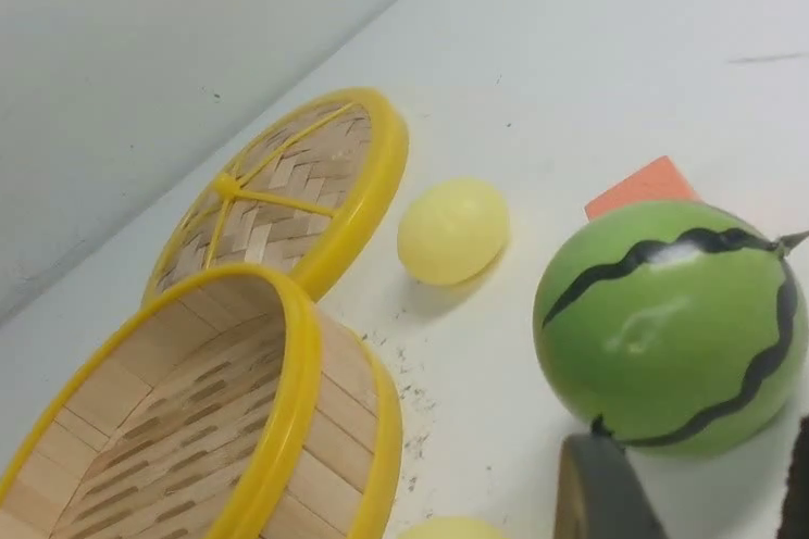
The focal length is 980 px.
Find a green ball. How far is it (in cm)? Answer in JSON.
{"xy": [672, 328], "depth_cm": 26.2}
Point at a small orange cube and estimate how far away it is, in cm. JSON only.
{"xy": [658, 182], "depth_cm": 34.8}
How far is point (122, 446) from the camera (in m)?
0.524
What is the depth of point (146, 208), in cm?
88.1
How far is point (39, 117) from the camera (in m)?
0.825
